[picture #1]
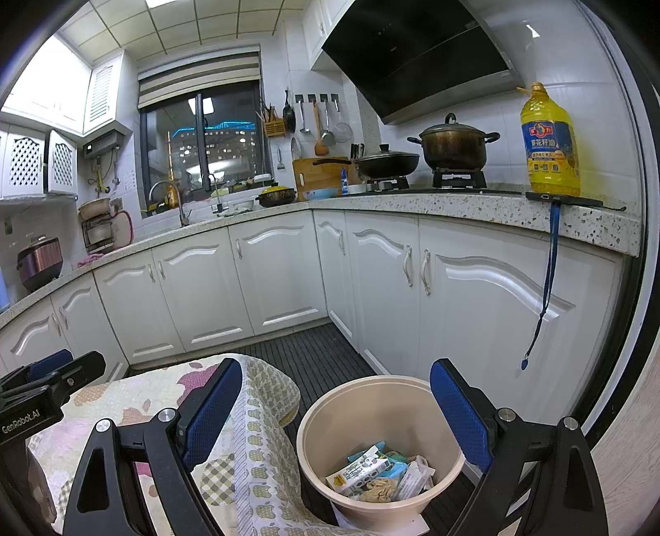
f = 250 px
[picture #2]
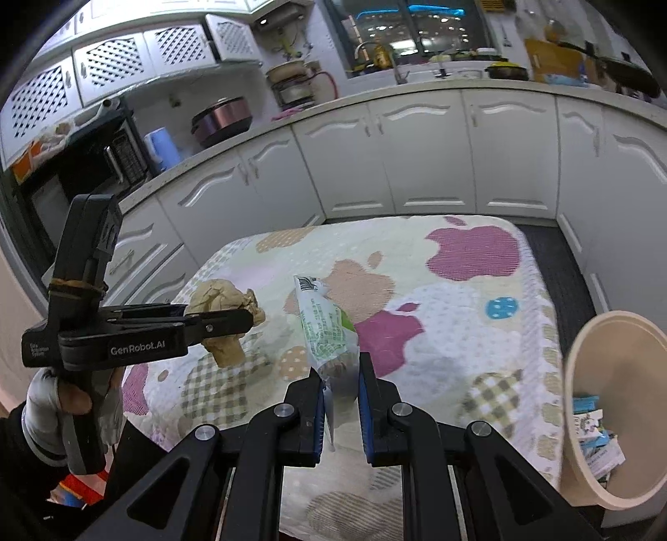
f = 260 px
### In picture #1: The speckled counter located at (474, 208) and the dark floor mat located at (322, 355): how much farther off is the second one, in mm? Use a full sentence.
The distance from the camera to the dark floor mat located at (322, 355) minus the distance to the speckled counter located at (474, 208) comes out to 947 mm.

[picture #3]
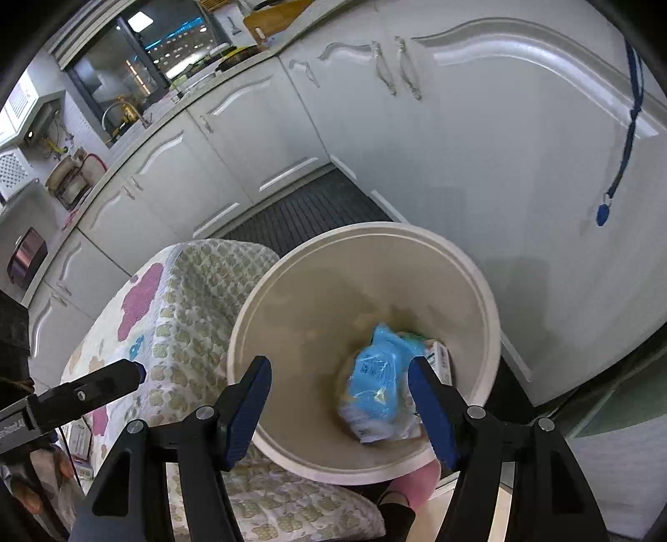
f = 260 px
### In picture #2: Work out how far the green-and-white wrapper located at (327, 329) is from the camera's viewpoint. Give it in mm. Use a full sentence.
The green-and-white wrapper located at (327, 329) lies at roughly 111 mm from the camera.

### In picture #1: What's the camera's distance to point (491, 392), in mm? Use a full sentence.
The range from the camera to point (491, 392) is 412 mm.

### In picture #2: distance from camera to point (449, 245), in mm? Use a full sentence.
Looking through the camera, point (449, 245) is about 280 mm away.

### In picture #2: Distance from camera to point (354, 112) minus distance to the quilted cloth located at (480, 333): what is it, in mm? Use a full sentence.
Depth-wise, point (354, 112) exceeds the quilted cloth located at (480, 333) by 825 mm.

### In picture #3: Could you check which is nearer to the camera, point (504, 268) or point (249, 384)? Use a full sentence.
Point (504, 268) and point (249, 384) differ in depth, and the closer of them is point (249, 384).

